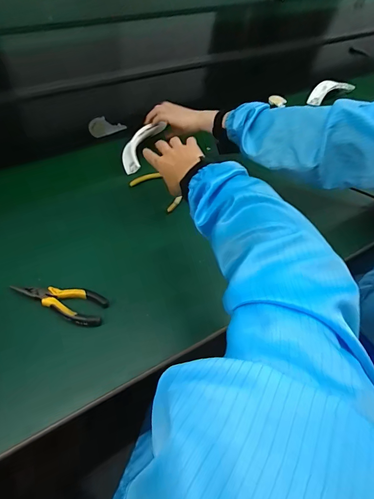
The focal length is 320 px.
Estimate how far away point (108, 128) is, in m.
0.775
